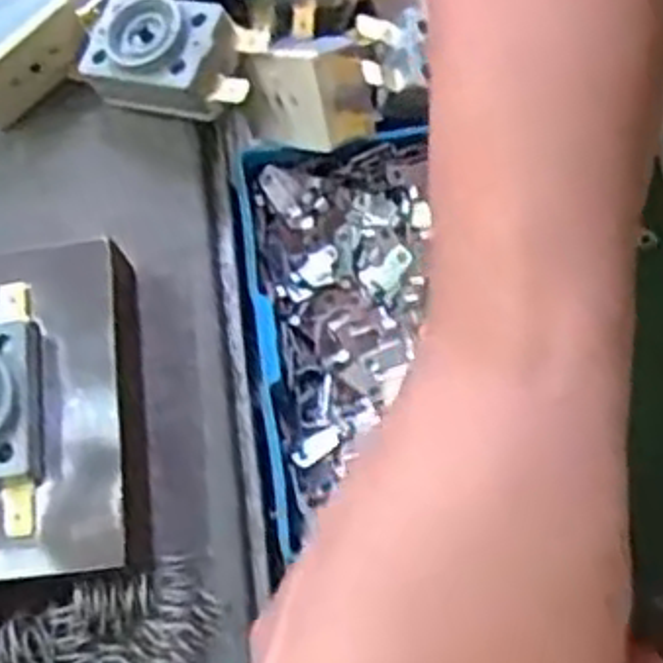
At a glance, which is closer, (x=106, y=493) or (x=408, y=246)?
(x=106, y=493)

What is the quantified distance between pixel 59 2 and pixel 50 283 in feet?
0.265

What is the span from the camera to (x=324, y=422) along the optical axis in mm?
300

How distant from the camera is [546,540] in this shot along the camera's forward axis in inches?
7.66

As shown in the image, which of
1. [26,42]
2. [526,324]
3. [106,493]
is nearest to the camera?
[526,324]

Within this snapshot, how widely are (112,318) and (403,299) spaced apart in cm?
8.4

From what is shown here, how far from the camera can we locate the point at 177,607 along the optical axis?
0.261m

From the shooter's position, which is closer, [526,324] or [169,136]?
[526,324]

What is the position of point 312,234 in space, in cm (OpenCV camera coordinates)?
(-0.5, -2.8, 31.2)

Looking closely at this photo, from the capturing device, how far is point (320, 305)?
0.309 meters

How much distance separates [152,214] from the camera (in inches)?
11.79

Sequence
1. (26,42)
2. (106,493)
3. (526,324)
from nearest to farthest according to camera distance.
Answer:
1. (526,324)
2. (106,493)
3. (26,42)

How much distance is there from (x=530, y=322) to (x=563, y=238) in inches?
0.63

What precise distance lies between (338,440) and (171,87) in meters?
0.104

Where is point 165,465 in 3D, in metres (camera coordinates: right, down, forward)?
(-0.042, 0.034, 0.280)

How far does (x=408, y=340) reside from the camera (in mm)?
306

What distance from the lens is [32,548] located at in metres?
0.252

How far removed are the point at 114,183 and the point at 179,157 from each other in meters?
0.020

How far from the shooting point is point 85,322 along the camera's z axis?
0.874 ft

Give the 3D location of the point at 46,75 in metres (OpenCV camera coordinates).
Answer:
(-0.081, -0.072, 0.301)

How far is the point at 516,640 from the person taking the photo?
0.636ft

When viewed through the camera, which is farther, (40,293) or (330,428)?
(330,428)

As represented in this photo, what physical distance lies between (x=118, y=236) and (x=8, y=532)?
87mm
